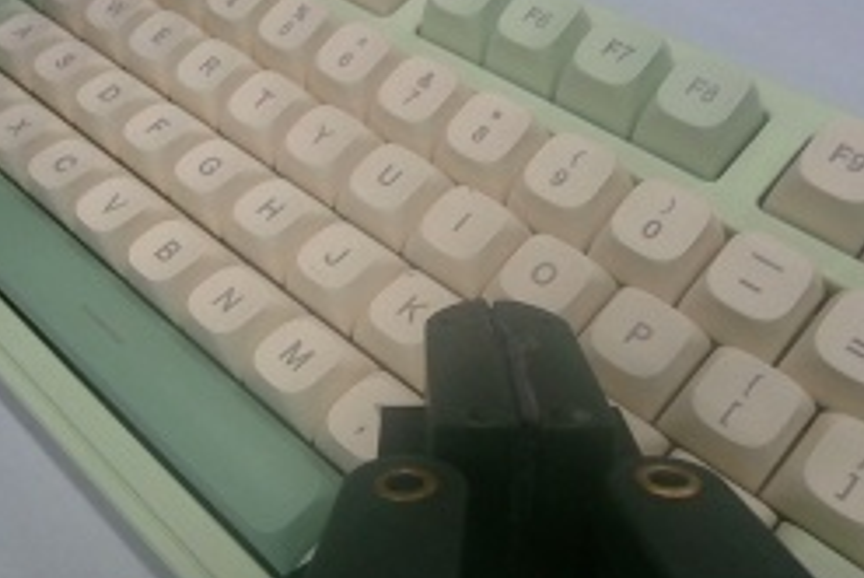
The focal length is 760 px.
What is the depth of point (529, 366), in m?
0.088
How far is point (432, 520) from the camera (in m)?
0.068
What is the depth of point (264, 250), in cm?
14.4
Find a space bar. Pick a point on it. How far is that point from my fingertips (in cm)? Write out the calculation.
Where the fingertips would meet: pixel (496, 415), depth ≈ 11.2 cm
Space bar: pixel (253, 471), depth ≈ 12.3 cm
Forward = object depth − fingertip depth = 12.3 − 11.2 = 1.1 cm
Right of the fingertips ≈ -3.8 cm
Down from the fingertips ≈ 1.0 cm
Total distance = √(forward² + right² + down²) = √(1.1² + (-3.8)² + 1.0²) = 4.1 cm
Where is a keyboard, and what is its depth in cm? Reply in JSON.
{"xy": [187, 159], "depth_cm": 15.6}
